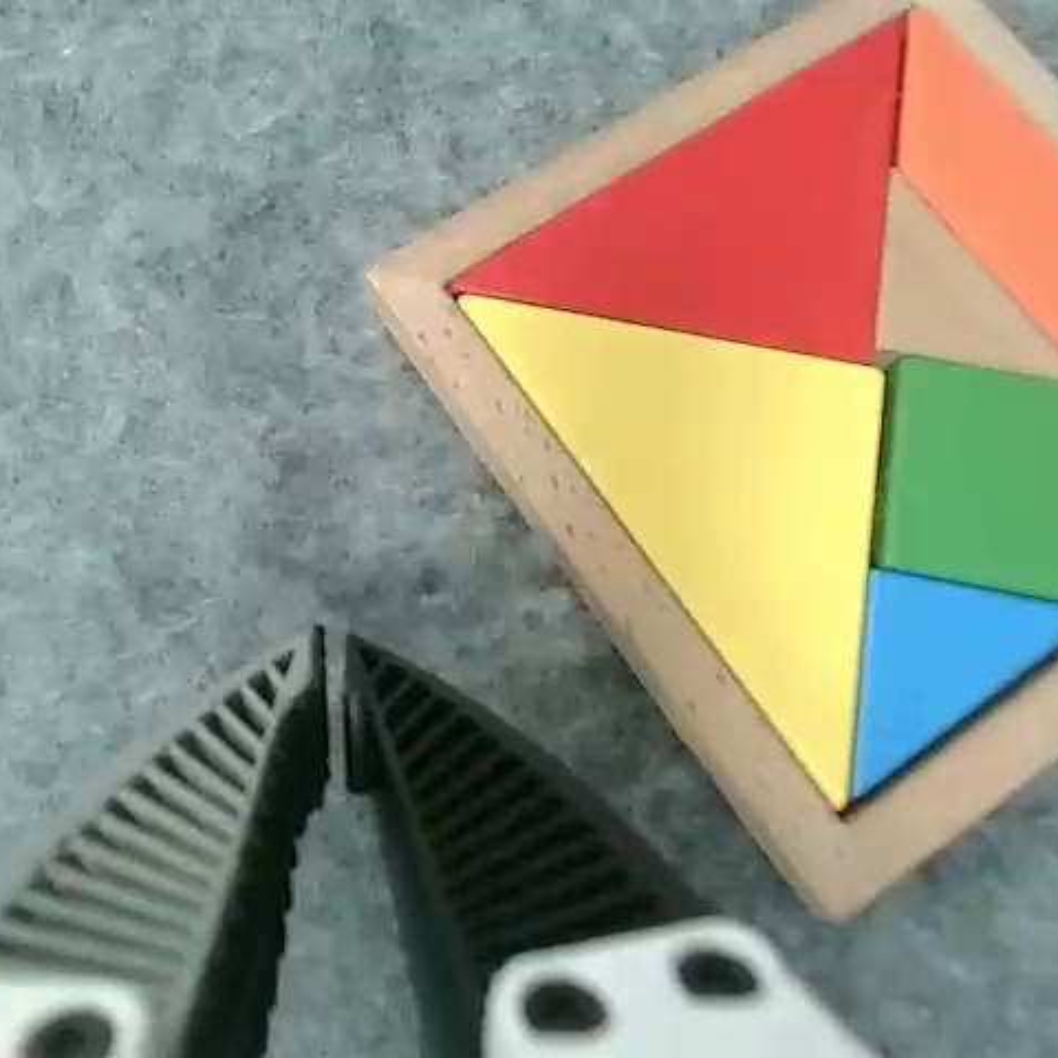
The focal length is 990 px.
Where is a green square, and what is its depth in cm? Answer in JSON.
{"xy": [1003, 463], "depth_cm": 15.2}
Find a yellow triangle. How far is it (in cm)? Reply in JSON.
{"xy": [730, 452], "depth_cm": 15.4}
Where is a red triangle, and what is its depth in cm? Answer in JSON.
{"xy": [746, 236], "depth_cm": 16.5}
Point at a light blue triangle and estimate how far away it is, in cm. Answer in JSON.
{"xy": [946, 644], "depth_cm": 14.6}
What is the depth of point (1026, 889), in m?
0.15
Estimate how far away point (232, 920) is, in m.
0.08
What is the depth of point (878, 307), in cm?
16.1
